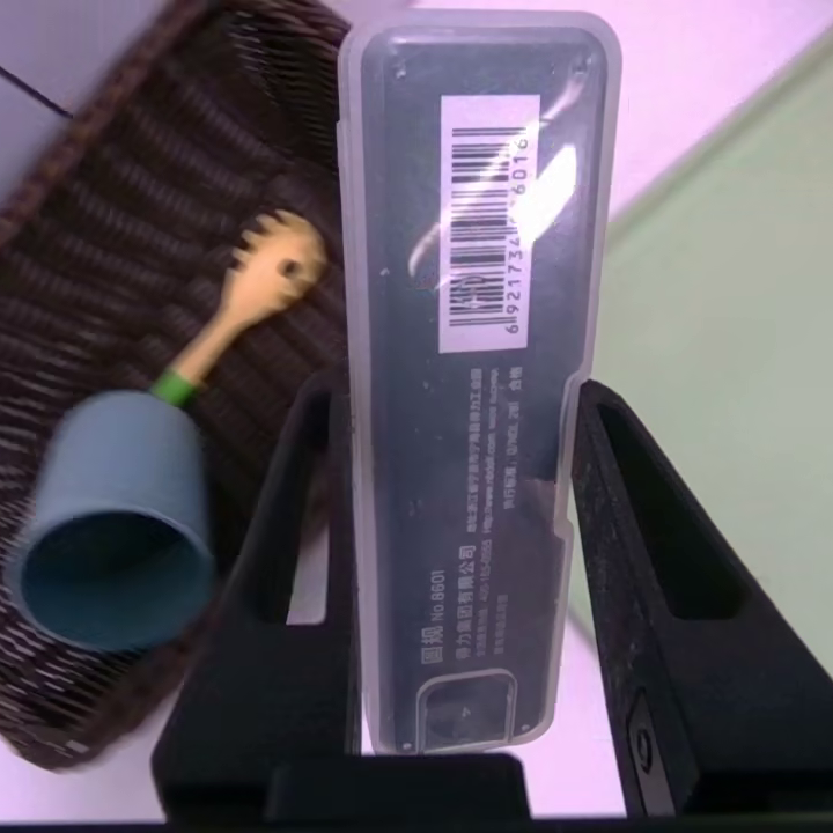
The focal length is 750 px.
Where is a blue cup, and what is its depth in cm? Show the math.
Position in the image: (110, 570)
Endpoints: (85, 647), (170, 405)
Span in the image = √((170 - 85)² + (647 - 405)²) = 256 px
Real span ≈ 11.1 cm
Depth = focal length · real span / span in the image = 750 · 11.1 / 256 = 32.5 cm
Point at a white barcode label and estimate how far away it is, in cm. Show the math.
Position in the image: (491, 123)
Endpoints: (486, 349), (490, 96)
Span in the image = √((490 - 486)² + (349 - 96)²) = 253 px
Real span ≈ 4.0 cm
Depth = focal length · real span / span in the image = 750 · 4.0 / 253 = 11.9 cm
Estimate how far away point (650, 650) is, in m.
0.089
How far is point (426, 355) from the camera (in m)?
0.127
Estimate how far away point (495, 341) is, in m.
0.128
